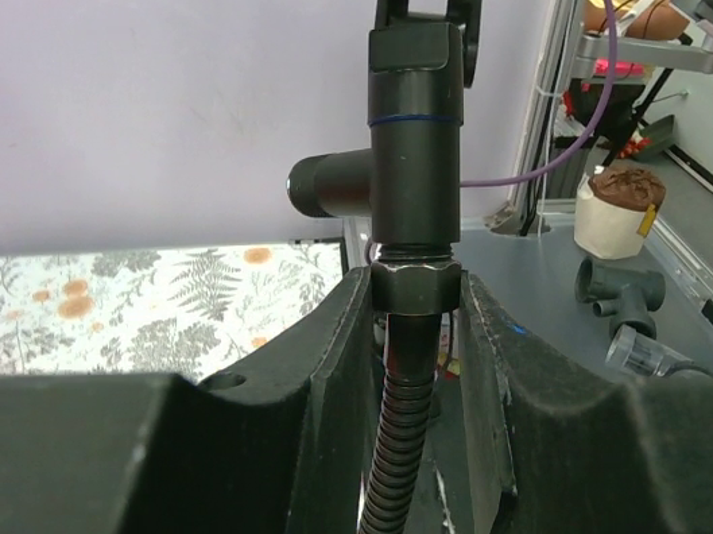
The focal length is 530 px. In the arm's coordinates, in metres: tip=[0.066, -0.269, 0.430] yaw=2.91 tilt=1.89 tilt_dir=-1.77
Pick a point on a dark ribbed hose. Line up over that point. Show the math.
Dark ribbed hose: pixel (411, 335)
Spot straight below the gripper: (415, 281)
Gap right in the picture ≈ 0.000 m
Gap up in the picture ≈ -0.016 m
Picture right, in the arm's axes = (cos(yaw), sin(yaw)) = (cos(2.91), sin(2.91)) = (-0.973, 0.230)
Picture up, in the arm's axes = (-sin(yaw), cos(yaw)) = (-0.230, -0.973)
Move = gap right × picture right + gap up × picture up = 0.000 × (-0.973, 0.230) + (-0.016) × (-0.230, -0.973) = (0.004, 0.016) m
Goal = tip + move = (0.066, -0.269) + (0.004, 0.016) = (0.070, -0.253) m
Distance to move = √(0.004² + 0.016²) = 0.016 m
Lined up already (within 0.02 m)? 0.016 < 0.02, so yes
